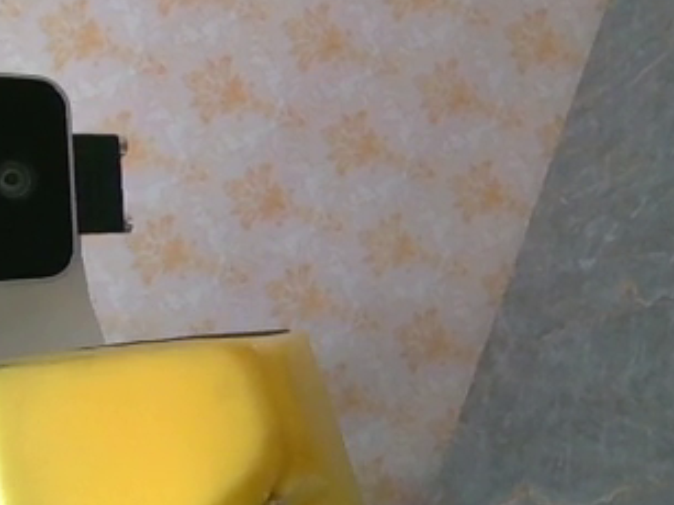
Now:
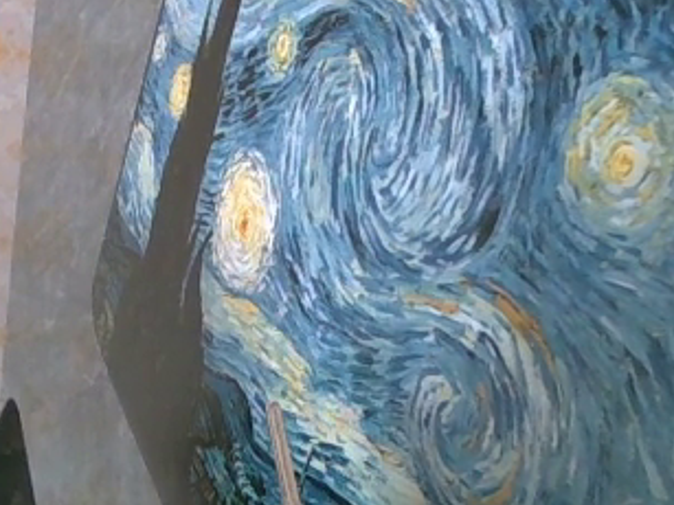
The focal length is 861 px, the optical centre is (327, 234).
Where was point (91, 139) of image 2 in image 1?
out of view
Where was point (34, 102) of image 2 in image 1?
[588, 90]
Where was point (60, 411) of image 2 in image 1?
[590, 330]
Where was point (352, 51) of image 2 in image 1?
out of view
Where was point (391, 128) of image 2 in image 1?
out of view
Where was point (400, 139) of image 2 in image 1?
out of view
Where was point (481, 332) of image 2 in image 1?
out of view
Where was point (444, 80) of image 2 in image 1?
out of view
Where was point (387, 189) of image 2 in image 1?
out of view
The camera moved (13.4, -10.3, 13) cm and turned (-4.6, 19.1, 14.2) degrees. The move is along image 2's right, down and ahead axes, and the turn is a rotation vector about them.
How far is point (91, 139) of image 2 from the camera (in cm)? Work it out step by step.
In image 1: out of view, so can't triangulate
Depth ~ 46.6 cm
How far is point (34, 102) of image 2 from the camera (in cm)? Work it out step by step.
In image 1: (588, 90)
Lens distortion: small
Without the rotation = (588, 90) rotated by (4.6, -19.1, -14.2) degrees = (247, 1)
Parallax in x = 247 - 34 = 213 px
Pixels from centre = 247 - 327 = -80 px
Depth = (focal length * move right - pixels from centre * move ahead) / parallax = (861 * 13.4 - (-80) * 13) / 213 = (11537.4 - (-1040)) / 213 = 12577.4 / 213 = 59.0 cm
